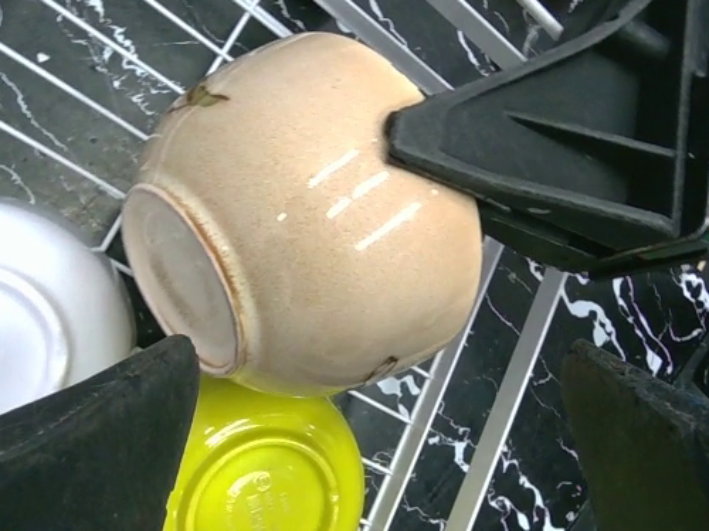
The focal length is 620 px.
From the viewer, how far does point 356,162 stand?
0.494 feet

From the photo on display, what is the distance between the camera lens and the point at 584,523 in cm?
42.3

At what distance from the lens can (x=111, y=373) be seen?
0.114 meters

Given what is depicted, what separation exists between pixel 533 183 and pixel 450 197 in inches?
0.90

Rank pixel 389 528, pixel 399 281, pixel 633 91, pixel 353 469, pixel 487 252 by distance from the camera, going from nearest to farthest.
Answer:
1. pixel 399 281
2. pixel 633 91
3. pixel 353 469
4. pixel 389 528
5. pixel 487 252

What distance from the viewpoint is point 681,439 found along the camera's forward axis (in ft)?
0.281

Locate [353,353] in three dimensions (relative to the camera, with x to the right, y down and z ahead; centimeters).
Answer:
(0.0, 2.3, 15.8)

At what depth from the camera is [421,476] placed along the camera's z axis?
0.361 meters

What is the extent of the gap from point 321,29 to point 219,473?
0.808 ft

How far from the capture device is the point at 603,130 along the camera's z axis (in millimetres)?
174

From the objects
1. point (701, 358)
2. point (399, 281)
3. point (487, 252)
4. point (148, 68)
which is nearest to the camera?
point (399, 281)

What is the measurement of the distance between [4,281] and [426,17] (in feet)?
0.947

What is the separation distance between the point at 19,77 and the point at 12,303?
139mm

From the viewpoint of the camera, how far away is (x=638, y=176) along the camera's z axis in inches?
6.69

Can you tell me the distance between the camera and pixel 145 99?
30.4 cm

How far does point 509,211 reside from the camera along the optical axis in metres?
0.174

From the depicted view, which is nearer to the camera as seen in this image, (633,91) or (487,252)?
(633,91)

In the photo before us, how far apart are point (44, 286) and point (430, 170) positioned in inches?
5.12

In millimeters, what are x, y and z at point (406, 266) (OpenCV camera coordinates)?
(13, 0, 153)

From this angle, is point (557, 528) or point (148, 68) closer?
point (148, 68)

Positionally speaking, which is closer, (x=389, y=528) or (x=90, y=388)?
(x=90, y=388)

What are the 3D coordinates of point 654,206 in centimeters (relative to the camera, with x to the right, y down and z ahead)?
(8.3, -1.6, 16.4)

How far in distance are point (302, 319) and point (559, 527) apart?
13.42 inches
